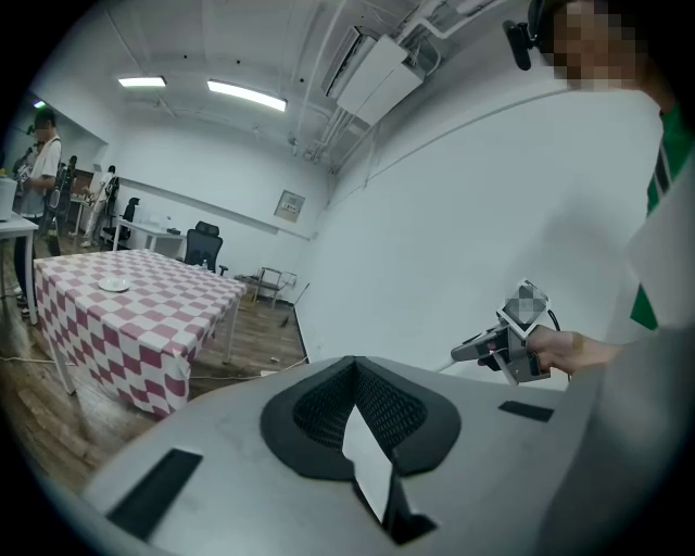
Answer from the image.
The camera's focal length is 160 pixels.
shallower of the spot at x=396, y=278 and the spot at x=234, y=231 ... The spot at x=396, y=278
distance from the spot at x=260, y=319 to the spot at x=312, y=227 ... 203 cm
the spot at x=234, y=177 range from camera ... 242 cm
